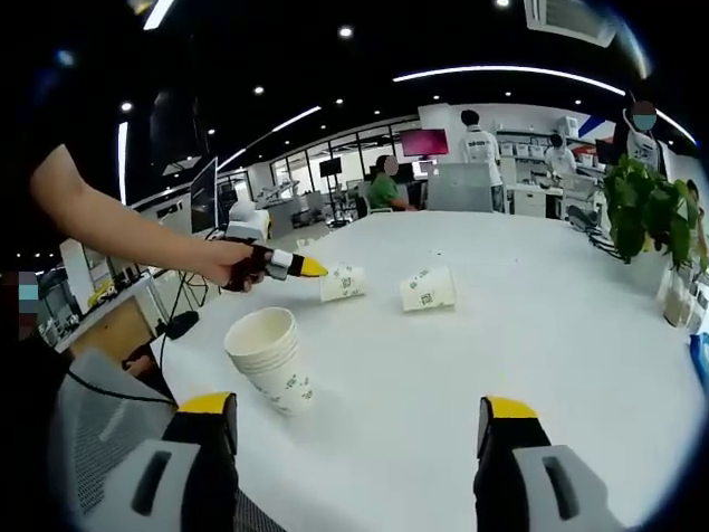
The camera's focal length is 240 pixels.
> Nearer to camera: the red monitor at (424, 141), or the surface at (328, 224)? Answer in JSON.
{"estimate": "red monitor at (424, 141)"}
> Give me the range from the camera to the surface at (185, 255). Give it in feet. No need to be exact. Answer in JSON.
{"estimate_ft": 1}
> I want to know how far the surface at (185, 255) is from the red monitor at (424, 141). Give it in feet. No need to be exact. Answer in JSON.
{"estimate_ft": 10}
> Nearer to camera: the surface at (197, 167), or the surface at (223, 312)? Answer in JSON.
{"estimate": "surface at (223, 312)"}
